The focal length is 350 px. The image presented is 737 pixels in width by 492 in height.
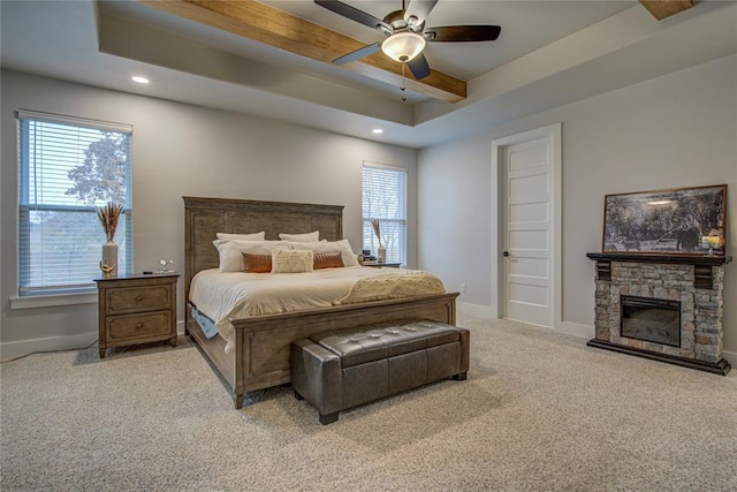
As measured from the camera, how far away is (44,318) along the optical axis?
141 inches

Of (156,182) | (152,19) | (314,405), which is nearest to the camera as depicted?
(314,405)

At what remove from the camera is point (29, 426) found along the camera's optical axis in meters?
2.15

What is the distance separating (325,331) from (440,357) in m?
0.91

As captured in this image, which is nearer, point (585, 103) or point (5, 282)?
point (5, 282)

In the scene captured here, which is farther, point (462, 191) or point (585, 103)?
point (462, 191)

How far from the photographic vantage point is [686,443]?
199cm

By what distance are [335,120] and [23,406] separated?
4222mm

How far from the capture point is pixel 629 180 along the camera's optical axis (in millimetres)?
3818

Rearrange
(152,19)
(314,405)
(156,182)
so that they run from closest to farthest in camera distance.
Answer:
(314,405) → (152,19) → (156,182)

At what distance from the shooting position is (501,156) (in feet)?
16.9

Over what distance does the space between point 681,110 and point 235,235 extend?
5.01 metres

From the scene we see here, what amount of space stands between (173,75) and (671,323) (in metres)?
5.53

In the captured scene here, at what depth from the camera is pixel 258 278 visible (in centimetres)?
317

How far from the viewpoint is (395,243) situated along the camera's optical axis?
247 inches

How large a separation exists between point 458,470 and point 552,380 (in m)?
1.53

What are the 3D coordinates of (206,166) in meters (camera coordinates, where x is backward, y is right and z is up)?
(-4.42, -2.05, 1.01)

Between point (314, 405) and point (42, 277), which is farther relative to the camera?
point (42, 277)

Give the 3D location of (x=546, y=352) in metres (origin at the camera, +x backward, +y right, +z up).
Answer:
(-3.60, 1.84, -1.10)

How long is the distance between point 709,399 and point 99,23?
5.67 meters

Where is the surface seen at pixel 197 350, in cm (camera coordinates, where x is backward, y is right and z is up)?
(-366, -180, -110)

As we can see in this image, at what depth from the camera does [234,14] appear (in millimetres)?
2693

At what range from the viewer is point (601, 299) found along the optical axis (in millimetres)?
3840
